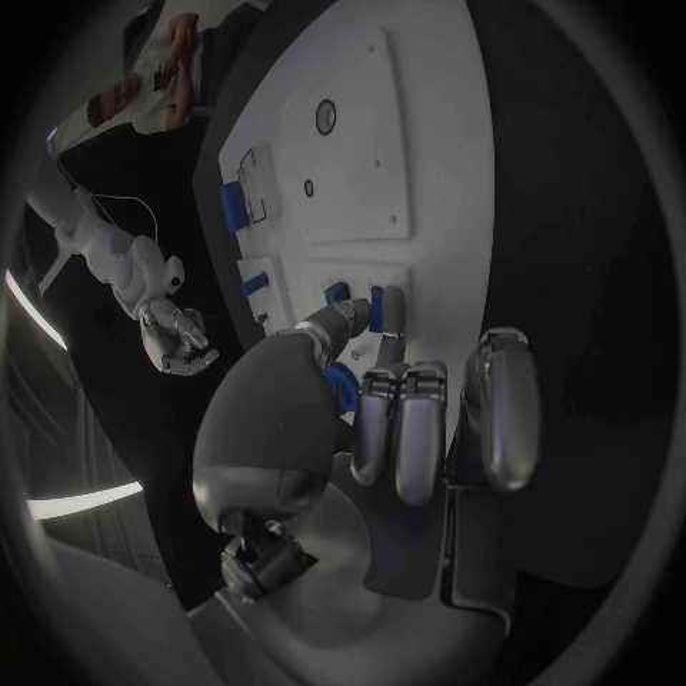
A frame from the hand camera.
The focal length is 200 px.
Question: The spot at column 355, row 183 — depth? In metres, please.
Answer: Around 0.118 m.

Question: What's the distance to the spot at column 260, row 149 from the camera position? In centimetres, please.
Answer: Around 16.1 cm.

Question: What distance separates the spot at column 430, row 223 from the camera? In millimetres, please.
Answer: Around 105 mm.

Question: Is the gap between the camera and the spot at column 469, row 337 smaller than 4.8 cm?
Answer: No.

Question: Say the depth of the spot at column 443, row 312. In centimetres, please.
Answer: Around 12.5 cm.

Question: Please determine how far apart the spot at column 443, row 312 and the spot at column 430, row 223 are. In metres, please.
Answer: Around 0.049 m.

